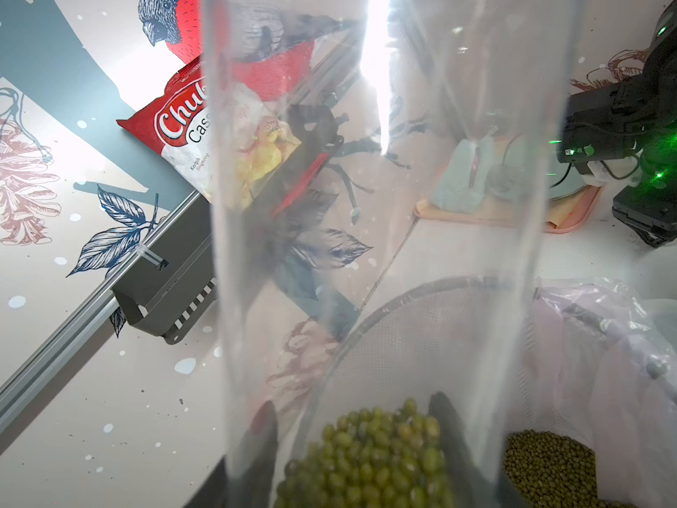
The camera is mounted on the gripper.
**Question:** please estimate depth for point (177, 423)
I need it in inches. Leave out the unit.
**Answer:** 21.5

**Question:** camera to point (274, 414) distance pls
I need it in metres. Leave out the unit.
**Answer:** 0.409

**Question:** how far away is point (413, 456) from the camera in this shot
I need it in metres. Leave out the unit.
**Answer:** 0.071

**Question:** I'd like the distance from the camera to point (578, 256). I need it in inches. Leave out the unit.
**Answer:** 17.1

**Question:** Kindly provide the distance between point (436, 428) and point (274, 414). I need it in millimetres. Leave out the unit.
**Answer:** 391

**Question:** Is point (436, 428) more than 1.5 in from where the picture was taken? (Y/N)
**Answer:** Y

